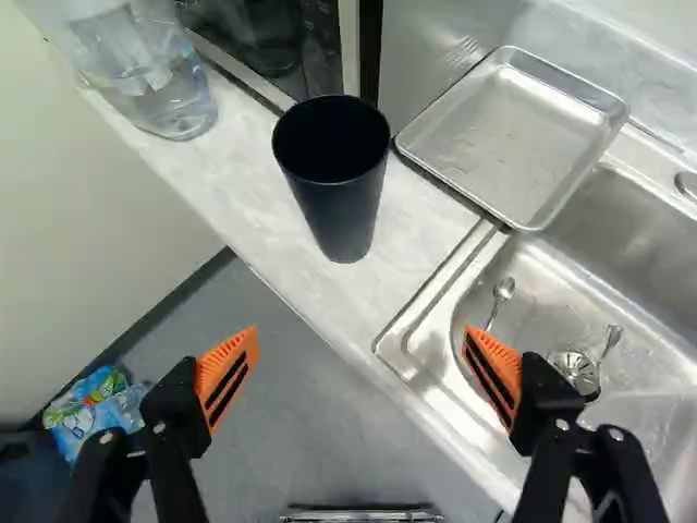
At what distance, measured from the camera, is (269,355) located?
41.24 inches

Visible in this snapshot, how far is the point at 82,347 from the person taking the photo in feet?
3.069

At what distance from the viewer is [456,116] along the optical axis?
0.415m

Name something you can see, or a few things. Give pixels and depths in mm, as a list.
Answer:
- counter (234, 175): 380 mm

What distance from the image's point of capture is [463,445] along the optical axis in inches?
10.27

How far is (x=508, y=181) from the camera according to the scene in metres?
0.368

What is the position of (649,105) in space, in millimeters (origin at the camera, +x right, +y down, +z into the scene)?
(461, -265, 390)

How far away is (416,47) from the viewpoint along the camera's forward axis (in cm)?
27.2

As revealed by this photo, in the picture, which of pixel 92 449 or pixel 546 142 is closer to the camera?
pixel 92 449

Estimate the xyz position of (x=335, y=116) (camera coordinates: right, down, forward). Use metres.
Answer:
(-0.019, -0.129, 0.214)

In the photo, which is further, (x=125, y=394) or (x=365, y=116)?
(x=125, y=394)

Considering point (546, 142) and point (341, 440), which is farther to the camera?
point (341, 440)

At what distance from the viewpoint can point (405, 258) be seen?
1.087ft

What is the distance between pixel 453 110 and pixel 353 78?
0.245 metres

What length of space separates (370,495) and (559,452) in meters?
1.080

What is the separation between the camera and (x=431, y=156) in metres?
0.385

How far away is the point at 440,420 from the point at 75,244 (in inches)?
39.31

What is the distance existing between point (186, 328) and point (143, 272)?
0.951 feet
